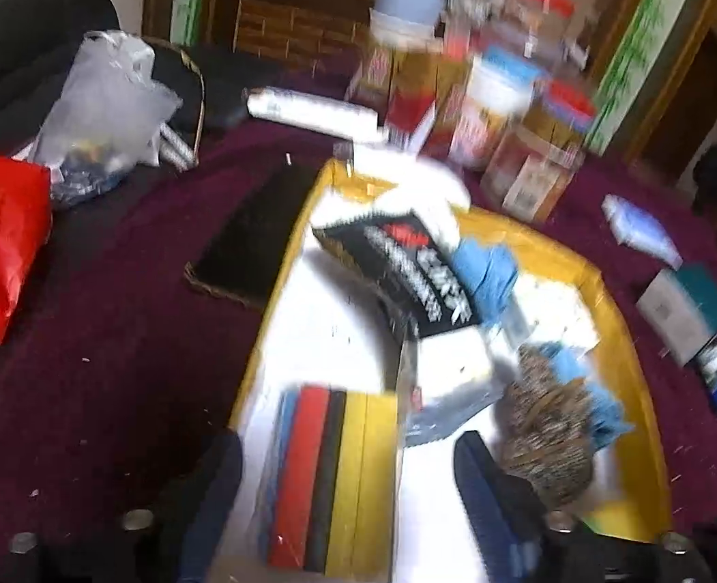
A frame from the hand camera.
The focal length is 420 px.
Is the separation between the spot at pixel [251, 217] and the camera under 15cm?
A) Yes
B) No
B
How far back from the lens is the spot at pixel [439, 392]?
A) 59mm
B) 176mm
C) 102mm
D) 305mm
B
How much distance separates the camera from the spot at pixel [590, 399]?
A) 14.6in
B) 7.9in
B
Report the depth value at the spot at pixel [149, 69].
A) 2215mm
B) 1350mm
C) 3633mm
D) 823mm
D
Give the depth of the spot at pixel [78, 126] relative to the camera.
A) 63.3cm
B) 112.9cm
A
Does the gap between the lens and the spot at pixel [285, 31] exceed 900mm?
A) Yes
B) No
A
